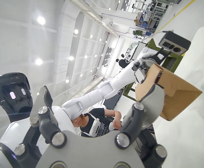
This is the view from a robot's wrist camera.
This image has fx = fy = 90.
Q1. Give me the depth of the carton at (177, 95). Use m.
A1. It's about 0.16 m away.

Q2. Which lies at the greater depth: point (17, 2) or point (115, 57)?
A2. The farther one is point (115, 57).

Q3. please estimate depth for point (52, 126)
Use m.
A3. Around 0.06 m.

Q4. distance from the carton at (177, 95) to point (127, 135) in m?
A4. roughly 0.15 m

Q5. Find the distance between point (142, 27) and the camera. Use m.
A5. 4.89 m from the camera.

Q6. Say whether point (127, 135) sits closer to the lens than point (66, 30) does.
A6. Yes

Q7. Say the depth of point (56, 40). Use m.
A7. Close to 3.61 m.

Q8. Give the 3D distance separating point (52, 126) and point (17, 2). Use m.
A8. 3.99 m

